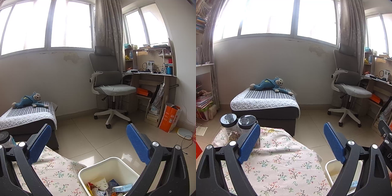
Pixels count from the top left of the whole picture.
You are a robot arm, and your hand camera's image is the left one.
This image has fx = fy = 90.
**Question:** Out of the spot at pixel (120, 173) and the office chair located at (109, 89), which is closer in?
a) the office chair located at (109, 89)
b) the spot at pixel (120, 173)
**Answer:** b)

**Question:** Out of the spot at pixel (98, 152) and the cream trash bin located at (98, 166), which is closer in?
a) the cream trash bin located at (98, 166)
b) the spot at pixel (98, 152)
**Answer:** a)

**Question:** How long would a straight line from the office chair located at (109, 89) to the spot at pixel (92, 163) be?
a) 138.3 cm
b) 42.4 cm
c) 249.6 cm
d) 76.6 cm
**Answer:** d)

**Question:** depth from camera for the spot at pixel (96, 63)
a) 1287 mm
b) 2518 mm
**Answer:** a)

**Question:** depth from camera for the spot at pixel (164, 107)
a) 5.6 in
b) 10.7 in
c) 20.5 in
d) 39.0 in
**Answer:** d)

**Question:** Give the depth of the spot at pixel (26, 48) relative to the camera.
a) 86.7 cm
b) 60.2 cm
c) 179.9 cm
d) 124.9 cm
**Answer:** a)

